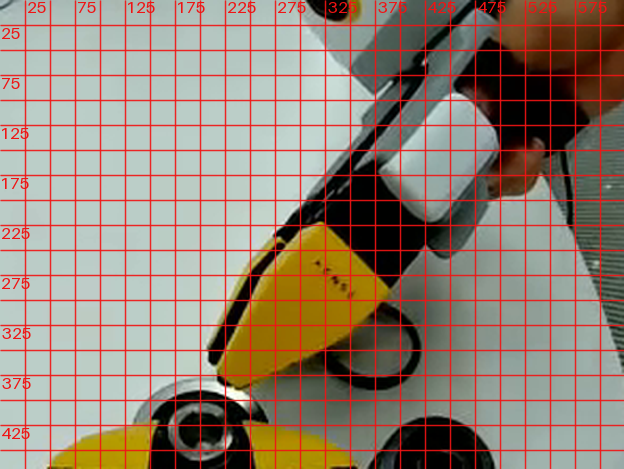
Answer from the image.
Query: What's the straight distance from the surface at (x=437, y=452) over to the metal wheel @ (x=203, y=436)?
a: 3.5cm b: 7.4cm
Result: b: 7.4cm
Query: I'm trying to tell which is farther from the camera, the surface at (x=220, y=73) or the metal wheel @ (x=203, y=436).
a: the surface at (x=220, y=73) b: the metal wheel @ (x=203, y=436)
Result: a: the surface at (x=220, y=73)
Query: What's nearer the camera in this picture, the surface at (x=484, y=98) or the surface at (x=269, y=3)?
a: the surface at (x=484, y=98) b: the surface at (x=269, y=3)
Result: a: the surface at (x=484, y=98)
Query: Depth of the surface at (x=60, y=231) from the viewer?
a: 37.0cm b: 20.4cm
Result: b: 20.4cm
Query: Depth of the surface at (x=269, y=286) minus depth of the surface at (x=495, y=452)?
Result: -2.9cm.
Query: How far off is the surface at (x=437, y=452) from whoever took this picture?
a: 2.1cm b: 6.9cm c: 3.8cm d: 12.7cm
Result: d: 12.7cm
